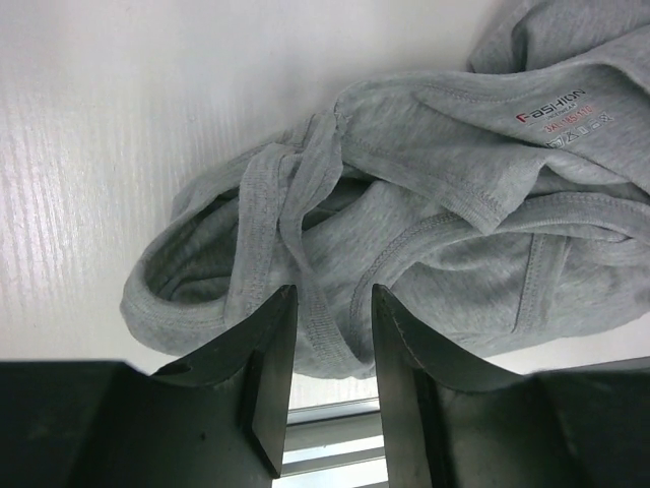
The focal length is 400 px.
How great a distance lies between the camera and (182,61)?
176 mm

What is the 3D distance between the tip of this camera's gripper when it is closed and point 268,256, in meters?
0.03

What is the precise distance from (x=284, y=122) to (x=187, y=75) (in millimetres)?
48

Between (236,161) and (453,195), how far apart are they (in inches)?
3.86

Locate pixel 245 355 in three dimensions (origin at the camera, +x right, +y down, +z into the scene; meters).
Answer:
(-0.018, 0.023, 0.083)

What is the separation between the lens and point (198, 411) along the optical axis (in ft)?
0.16

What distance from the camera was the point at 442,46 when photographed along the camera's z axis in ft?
0.67

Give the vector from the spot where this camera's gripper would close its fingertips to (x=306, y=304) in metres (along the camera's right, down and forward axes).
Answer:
(-0.011, 0.006, 0.015)

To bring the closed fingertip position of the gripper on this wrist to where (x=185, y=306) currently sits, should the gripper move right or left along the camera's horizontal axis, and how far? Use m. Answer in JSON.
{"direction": "left", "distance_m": 0.055}

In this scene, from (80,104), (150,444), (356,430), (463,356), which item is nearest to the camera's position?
(150,444)

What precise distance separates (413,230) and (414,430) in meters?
0.12

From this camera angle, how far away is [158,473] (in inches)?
1.65

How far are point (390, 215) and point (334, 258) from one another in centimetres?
3.1

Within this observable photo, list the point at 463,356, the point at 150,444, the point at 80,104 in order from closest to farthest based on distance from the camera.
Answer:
the point at 150,444 < the point at 463,356 < the point at 80,104

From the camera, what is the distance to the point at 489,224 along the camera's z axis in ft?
0.53

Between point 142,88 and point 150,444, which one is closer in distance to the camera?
point 150,444

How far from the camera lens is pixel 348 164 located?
0.589 ft

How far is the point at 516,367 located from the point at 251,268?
0.716 ft

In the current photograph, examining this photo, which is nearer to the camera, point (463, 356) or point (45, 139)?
point (463, 356)

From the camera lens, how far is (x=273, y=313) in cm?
11.2

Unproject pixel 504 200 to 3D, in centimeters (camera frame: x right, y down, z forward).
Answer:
(7.1, -1.8, 16.1)

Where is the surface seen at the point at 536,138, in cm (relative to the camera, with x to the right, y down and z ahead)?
(8.9, -4.5, 16.9)

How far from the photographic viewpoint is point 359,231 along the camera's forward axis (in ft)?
0.57

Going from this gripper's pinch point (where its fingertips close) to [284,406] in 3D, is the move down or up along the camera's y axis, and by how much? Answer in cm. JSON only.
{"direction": "down", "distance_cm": 2.6}

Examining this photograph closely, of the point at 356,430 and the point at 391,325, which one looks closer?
the point at 391,325

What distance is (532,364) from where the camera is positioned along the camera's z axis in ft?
0.92

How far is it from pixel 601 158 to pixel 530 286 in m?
0.06
